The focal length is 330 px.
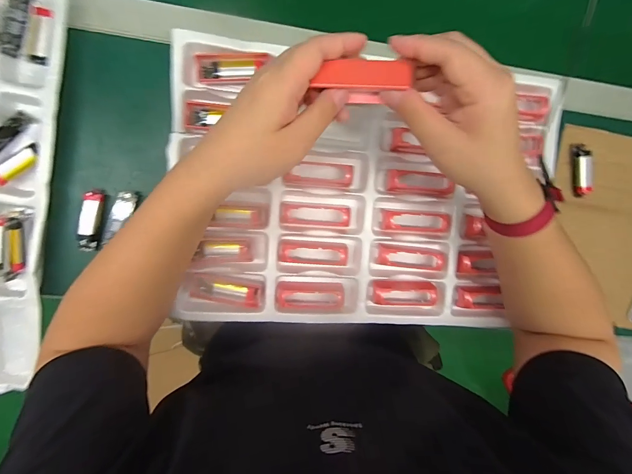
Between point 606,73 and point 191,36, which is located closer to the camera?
point 191,36

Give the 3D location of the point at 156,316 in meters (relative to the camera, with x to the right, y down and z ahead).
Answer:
(-0.171, 0.085, 0.353)

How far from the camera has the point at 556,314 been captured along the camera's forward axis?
341mm

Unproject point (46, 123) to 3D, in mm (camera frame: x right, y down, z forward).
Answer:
(-283, -119, 346)

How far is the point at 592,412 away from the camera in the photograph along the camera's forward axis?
266 mm

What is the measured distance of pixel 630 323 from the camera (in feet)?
1.491

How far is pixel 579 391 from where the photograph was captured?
0.914ft

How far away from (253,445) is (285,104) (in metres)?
0.300

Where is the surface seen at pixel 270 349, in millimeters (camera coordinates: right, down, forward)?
(-61, 152, 441)

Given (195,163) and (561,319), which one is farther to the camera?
(561,319)

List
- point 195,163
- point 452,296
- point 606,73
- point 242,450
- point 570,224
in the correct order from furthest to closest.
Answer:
point 606,73 → point 570,224 → point 452,296 → point 242,450 → point 195,163

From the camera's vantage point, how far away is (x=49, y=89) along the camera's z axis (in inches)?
13.33

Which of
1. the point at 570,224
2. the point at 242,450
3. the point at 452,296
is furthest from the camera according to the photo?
the point at 570,224

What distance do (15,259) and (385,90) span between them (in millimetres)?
415

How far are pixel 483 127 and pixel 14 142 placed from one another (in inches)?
18.09

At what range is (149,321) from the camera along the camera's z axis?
0.349 metres

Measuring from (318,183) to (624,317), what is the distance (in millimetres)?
473

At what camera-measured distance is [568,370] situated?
28.8cm

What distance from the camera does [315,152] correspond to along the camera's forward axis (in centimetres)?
38.4

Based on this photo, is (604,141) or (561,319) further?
(604,141)

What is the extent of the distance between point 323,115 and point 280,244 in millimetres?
173

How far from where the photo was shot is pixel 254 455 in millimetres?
296

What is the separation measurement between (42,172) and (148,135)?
11.2 centimetres
